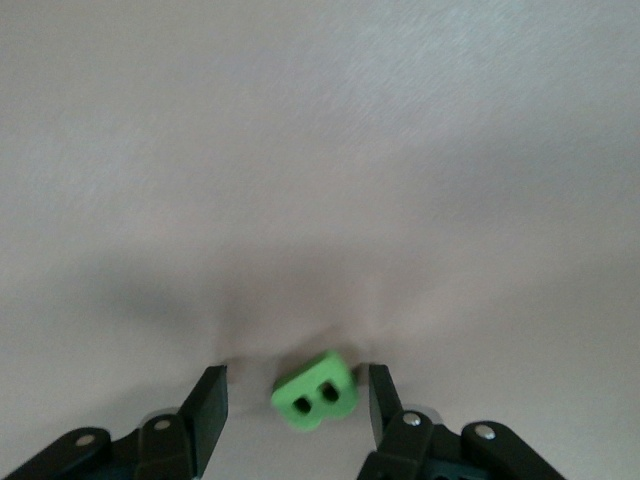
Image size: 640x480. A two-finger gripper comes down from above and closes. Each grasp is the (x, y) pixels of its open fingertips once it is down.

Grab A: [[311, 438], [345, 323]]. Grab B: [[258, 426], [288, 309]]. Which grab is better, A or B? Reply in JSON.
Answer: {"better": "A", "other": "slips"}

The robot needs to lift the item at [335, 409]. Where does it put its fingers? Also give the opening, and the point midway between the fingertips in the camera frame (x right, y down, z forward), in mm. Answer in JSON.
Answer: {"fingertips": [[285, 339], [351, 427]], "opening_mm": 47, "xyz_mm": [-1, 58, 156]}

